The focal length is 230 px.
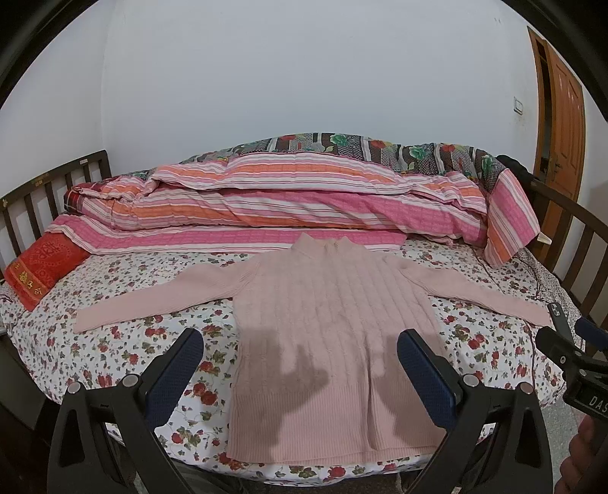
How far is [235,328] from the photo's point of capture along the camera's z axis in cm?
37.1

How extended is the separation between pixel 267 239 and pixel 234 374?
394 millimetres

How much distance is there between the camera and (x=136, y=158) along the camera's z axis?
0.85 metres

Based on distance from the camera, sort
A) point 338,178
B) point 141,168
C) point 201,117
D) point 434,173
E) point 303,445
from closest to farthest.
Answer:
point 303,445, point 338,178, point 434,173, point 201,117, point 141,168

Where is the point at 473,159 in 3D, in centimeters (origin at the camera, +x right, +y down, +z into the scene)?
(58.5, -35.5, 56.8)

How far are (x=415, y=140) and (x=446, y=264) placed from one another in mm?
490

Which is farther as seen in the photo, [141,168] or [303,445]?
[141,168]

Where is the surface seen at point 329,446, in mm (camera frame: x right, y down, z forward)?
(34, 216, 213)

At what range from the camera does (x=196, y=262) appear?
542mm

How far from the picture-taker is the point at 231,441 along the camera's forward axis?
21.6cm

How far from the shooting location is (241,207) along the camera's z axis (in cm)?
61.6

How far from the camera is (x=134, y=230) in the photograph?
2.137 ft

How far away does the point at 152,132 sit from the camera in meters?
0.78

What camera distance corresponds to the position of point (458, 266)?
540mm

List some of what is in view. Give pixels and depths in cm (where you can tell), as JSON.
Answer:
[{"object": "red pillow", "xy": [42, 266]}, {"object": "pale pink ribbed sweater", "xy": [327, 327], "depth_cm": 37.0}]

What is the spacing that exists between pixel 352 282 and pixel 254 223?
0.33 m

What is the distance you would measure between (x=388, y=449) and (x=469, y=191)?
0.74 meters

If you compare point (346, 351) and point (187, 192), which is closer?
point (346, 351)
